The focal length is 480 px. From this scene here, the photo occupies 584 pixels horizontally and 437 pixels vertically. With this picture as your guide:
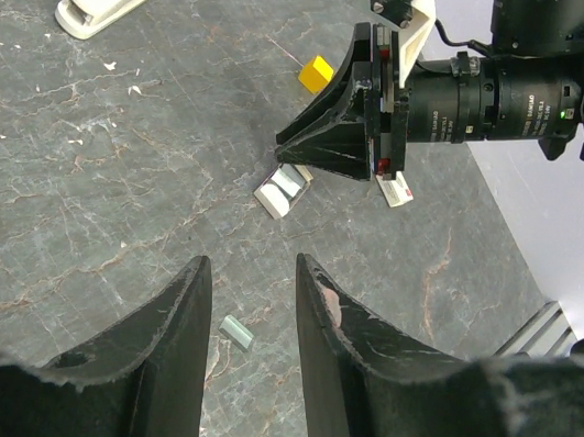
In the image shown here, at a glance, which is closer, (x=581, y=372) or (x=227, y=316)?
(x=581, y=372)

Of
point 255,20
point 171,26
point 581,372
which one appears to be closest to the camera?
point 581,372

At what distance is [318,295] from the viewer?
10.7 cm

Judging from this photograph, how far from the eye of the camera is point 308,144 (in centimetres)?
36.9

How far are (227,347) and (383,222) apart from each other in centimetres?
25.5

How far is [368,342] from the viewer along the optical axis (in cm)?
8.4

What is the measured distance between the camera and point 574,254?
0.74 m

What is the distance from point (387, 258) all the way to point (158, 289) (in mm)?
267

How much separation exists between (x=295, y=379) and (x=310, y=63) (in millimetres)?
325

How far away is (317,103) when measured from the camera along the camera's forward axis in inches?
14.48

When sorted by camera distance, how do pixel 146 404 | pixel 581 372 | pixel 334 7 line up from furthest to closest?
1. pixel 334 7
2. pixel 146 404
3. pixel 581 372

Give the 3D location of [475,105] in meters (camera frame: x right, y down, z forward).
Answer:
(0.118, -0.073, 0.313)

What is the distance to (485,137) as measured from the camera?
335 mm

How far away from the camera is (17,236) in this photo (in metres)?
0.25

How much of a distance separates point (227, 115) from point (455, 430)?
0.39m

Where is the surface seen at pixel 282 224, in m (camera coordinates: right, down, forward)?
(-0.009, 0.005, 0.407)

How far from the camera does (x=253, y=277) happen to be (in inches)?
14.24

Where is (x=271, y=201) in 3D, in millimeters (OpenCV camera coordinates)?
(-18, -14, 387)

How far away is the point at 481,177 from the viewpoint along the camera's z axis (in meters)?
0.77

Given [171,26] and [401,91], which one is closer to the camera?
[401,91]

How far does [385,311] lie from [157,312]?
386 mm

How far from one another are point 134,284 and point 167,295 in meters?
0.20

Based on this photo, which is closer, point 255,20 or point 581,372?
point 581,372
